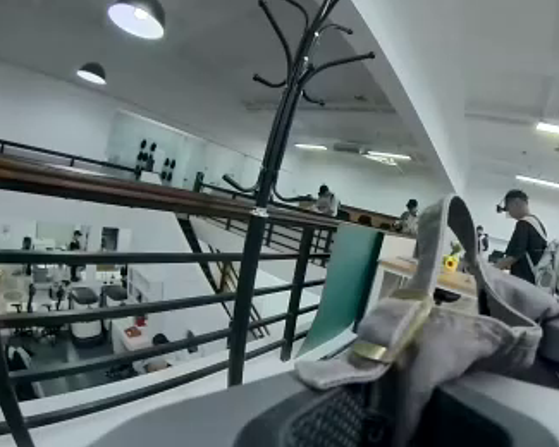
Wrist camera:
| true distance the surface at (530, 122) to the small gold buckle seen at (368, 353) (meters) | 4.9 |
